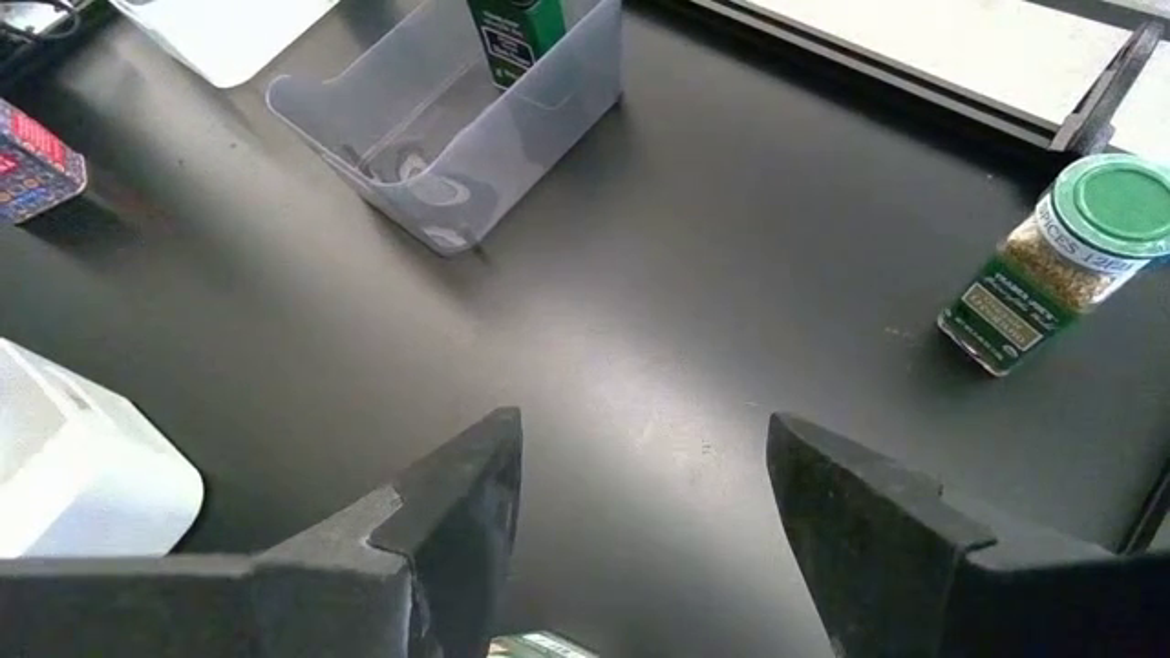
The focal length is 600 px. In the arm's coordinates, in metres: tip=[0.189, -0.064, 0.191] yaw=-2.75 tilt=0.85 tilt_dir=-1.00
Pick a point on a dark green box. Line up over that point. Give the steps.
Dark green box: pixel (525, 30)
Where the gripper would land: (695, 556)
Gap right in the image ≈ -0.078 m
Gap up in the image ≈ 0.293 m
Image right, in the arm's axes = (cos(yaw), sin(yaw)) = (cos(-2.75), sin(-2.75)) = (-0.924, -0.382)
Image up, in the arm's axes = (-sin(yaw), cos(yaw)) = (0.382, -0.924)
Move = gap right × image right + gap up × image up = -0.078 × (-0.924, -0.382) + 0.293 × (0.382, -0.924) = (0.184, -0.241) m
Goal = tip + move = (0.189, -0.064) + (0.184, -0.241) = (0.373, -0.305) m
Distance to move = √(0.184² + (-0.241)²) = 0.303 m
Lined up to begin with (within 0.02 m)? 0.303 ≥ 0.02, so no
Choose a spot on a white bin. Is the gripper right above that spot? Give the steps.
White bin: pixel (436, 103)
Where the gripper would land: (695, 556)
Gap right in the image ≈ -0.168 m
Gap up in the image ≈ 0.316 m
Image right, in the arm's axes = (cos(yaw), sin(yaw)) = (cos(-2.75), sin(-2.75)) = (-0.924, -0.382)
Image up, in the arm's axes = (-sin(yaw), cos(yaw)) = (0.382, -0.924)
Move = gap right × image right + gap up × image up = -0.168 × (-0.924, -0.382) + 0.316 × (0.382, -0.924) = (0.276, -0.228) m
Goal = tip + move = (0.189, -0.064) + (0.276, -0.228) = (0.465, -0.292) m
Distance to move = √(0.276² + (-0.228)²) = 0.358 m
Lined up (within 0.02 m)? 0.358 ≥ 0.02, so no
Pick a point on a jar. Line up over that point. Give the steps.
Jar: pixel (1090, 236)
Where the gripper would land: (695, 556)
Gap right in the image ≈ 0.147 m
Gap up in the image ≈ 0.092 m
Image right, in the arm's axes = (cos(yaw), sin(yaw)) = (cos(-2.75), sin(-2.75)) = (-0.924, -0.382)
Image up, in the arm's axes = (-sin(yaw), cos(yaw)) = (0.382, -0.924)
Move = gap right × image right + gap up × image up = 0.147 × (-0.924, -0.382) + 0.092 × (0.382, -0.924) = (-0.101, -0.141) m
Goal = tip + move = (0.189, -0.064) + (-0.101, -0.141) = (0.088, -0.205) m
Distance to move = √((-0.101)² + (-0.141)²) = 0.173 m
Lined up to begin with (within 0.02 m)? 0.173 ≥ 0.02, so no
